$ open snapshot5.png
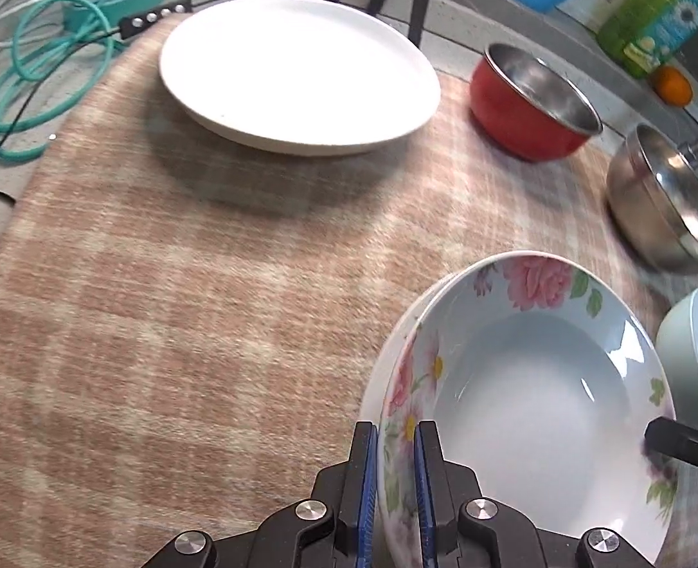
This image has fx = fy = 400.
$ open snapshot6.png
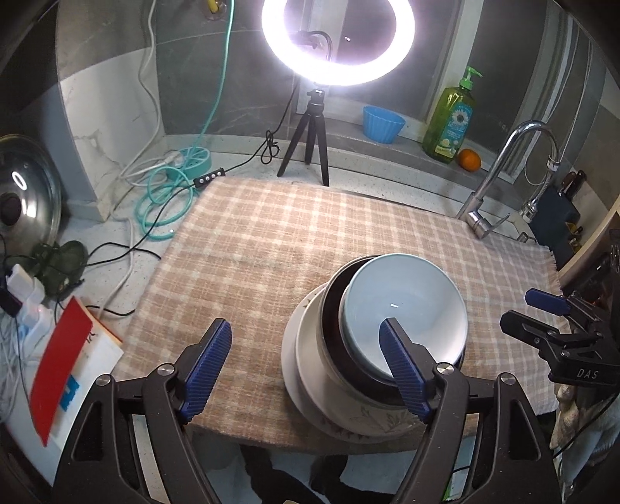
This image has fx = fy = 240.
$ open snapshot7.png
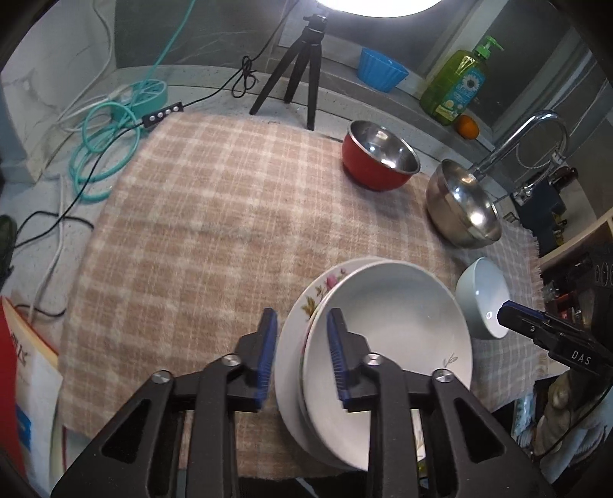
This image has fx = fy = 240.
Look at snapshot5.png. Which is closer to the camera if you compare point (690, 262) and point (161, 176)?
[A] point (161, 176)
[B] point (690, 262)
[A]
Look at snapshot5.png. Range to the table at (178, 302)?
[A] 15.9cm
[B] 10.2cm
[A]
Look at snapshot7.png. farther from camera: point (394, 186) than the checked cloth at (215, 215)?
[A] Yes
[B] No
[A]
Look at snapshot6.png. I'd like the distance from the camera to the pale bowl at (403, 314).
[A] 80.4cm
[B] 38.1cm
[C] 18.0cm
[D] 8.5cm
[C]
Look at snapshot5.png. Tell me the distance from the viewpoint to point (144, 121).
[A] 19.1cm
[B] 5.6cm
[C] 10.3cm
[A]
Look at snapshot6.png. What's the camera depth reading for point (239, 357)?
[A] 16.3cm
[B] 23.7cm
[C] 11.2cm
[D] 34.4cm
[B]
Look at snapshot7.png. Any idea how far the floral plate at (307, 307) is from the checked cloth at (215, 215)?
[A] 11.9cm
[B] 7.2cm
[A]
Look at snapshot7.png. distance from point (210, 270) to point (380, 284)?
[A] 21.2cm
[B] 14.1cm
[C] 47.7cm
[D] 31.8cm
[B]
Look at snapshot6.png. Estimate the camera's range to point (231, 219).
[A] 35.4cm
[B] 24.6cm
[A]
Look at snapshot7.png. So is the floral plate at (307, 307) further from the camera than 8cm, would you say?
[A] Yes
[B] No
[A]
